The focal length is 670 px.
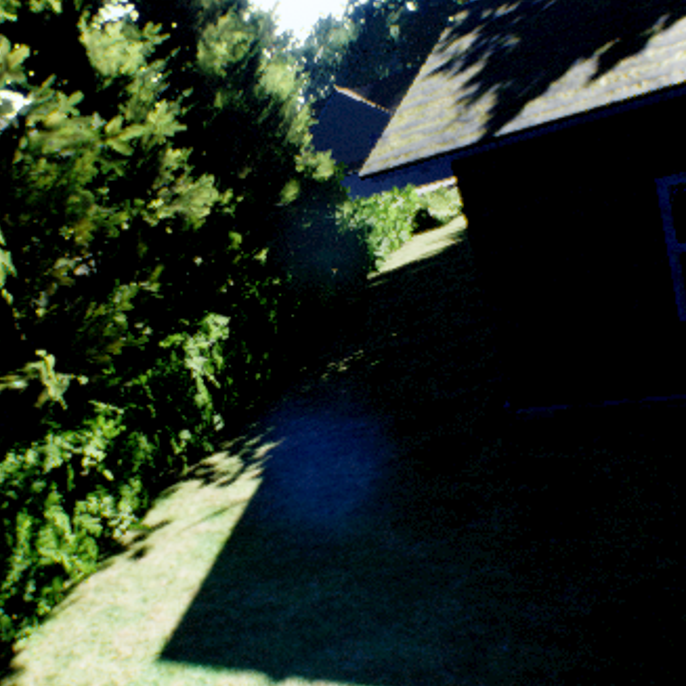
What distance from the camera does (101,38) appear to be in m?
12.6

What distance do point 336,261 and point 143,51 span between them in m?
7.95

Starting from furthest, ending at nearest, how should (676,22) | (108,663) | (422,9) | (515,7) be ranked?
1. (422,9)
2. (515,7)
3. (676,22)
4. (108,663)

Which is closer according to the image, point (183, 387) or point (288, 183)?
point (183, 387)

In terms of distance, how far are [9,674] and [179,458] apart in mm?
4038

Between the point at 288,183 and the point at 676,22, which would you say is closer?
the point at 676,22

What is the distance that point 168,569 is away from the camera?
7.65m

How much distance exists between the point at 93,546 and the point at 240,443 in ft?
10.8

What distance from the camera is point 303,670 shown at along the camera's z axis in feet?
18.0

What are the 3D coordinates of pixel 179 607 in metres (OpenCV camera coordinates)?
(-1.69, 2.71, 6.85)

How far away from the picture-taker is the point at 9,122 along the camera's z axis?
9.18 meters

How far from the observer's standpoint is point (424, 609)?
19.0 feet

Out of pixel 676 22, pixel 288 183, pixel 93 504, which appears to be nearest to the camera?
pixel 676 22

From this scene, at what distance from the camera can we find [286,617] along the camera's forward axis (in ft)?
20.3

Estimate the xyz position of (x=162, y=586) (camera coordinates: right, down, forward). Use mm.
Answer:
(-1997, 2674, 7337)

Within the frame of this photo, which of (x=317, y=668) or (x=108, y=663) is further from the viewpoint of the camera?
(x=108, y=663)

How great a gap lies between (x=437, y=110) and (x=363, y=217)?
52.4 ft

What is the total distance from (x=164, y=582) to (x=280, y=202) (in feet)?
45.9

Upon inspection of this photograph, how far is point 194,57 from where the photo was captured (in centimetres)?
1812

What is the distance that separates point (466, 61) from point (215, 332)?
19.6ft

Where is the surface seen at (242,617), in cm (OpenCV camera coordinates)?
(-97, 262, 639)

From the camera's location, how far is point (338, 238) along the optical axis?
841 inches

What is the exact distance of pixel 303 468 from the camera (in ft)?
30.5
